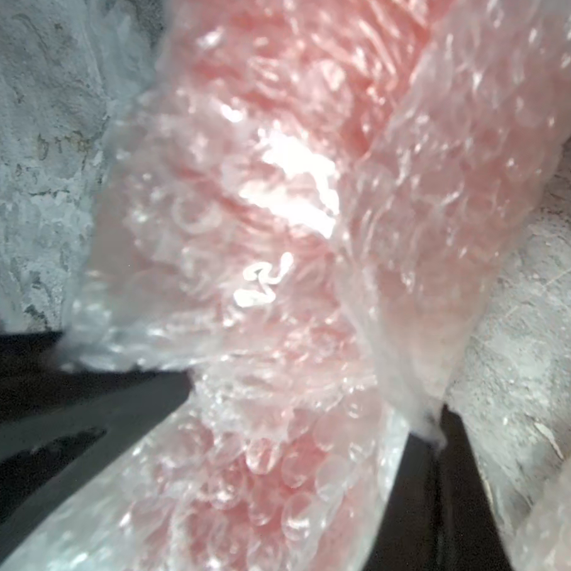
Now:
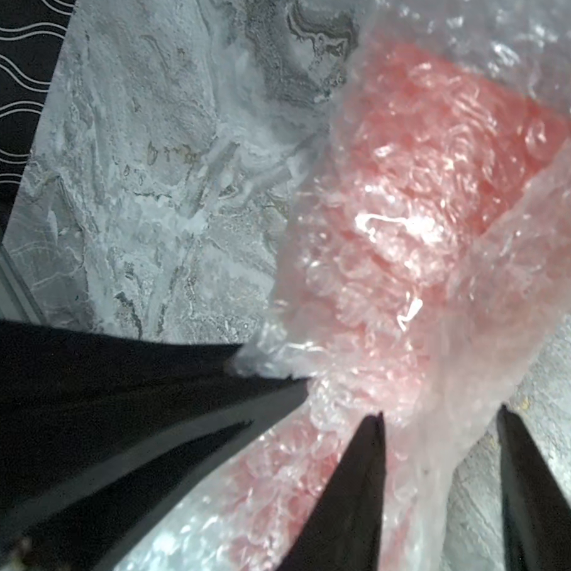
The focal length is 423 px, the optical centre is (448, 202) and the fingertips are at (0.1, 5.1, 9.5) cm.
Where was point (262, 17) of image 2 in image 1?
out of view
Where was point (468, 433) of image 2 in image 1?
[407, 406]
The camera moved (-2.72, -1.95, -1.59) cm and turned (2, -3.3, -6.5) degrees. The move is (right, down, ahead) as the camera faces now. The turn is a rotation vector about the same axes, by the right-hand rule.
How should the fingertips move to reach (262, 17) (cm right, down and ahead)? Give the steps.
Match in image 1: out of view, so can't triangulate
Depth by eye ~ 26.0 cm
Right of the camera ~ -11.4 cm
Down from the camera ~ -10.6 cm
Offset = (right, down, depth) - fingertips = (-11.4, -10.6, 26.0) - (0.1, 5.1, 9.5) = (-11.5, -15.7, 16.5) cm
Between the fingers? no
